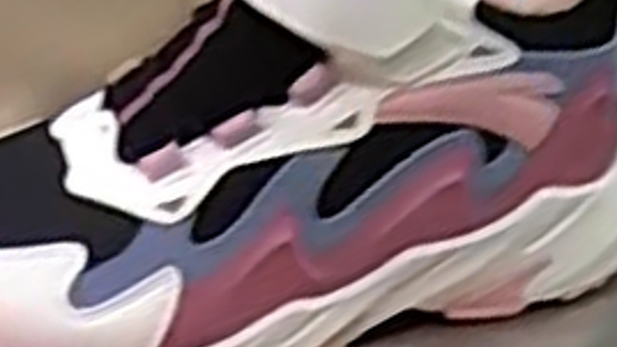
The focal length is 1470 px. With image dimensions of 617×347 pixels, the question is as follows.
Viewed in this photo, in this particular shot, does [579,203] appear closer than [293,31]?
No

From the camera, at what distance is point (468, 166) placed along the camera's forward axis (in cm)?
43.5

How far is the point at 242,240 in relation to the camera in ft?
1.40

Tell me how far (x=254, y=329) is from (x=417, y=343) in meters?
0.06

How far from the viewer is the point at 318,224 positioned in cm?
42.9

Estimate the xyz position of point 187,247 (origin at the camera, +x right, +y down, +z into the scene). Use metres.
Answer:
(-0.035, 0.021, 0.424)

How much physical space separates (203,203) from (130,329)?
0.04 metres

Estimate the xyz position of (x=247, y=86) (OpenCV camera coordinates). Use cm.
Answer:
(-1.7, -2.5, 42.0)

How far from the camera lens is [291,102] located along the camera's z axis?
41.9 centimetres

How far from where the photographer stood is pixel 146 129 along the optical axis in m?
0.43

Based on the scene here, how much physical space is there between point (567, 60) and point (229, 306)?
0.12m

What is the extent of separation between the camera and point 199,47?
42.8 cm

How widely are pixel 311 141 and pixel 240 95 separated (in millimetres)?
24

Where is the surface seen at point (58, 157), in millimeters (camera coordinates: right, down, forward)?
(-75, -5, 446)

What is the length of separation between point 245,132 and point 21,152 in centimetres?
7.8

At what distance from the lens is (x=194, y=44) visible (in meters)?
0.43

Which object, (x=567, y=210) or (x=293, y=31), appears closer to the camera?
(x=293, y=31)

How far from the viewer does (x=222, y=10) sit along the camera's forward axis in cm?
42.3

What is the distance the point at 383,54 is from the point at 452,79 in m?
0.02

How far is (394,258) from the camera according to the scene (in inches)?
17.34
